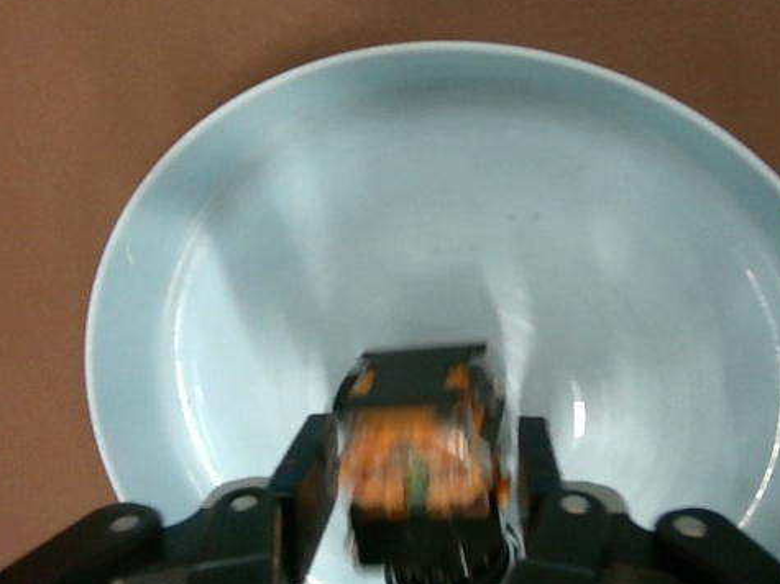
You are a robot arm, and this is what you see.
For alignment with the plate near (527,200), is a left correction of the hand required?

No.

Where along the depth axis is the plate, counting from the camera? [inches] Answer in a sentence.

Looking through the camera, the plate is about 5.6 inches away.

